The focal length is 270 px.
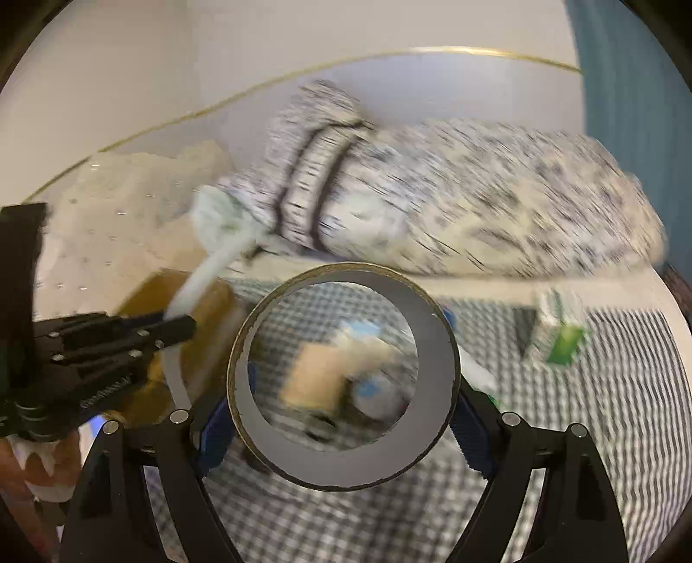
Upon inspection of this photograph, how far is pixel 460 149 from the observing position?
20.75 inches

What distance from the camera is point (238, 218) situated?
686 millimetres

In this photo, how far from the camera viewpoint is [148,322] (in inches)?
6.22

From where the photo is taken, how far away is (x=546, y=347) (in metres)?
0.29

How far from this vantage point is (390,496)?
0.23 m

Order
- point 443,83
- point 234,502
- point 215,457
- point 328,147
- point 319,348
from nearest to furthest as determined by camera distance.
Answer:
point 215,457 → point 234,502 → point 319,348 → point 328,147 → point 443,83

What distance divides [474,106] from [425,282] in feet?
2.99

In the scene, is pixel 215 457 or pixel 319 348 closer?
pixel 215 457

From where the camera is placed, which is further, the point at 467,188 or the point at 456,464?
the point at 467,188

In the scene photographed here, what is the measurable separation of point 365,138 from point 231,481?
29.31 inches

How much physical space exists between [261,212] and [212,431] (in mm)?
579

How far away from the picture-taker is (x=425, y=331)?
0.11 m

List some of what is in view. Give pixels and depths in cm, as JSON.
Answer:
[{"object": "grey tape roll", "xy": [436, 373], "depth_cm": 10.3}, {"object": "white strip", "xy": [203, 282], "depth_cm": 18.1}, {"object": "box", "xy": [207, 311], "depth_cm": 31.8}]

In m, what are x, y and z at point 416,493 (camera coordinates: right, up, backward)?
(0.077, -0.222, -0.225)

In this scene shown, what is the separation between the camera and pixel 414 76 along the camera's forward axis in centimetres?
84.9

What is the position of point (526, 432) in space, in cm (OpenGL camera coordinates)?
(5.8, -4.5, -6.2)

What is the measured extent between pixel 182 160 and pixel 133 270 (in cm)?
101.3

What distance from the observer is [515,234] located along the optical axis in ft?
1.40
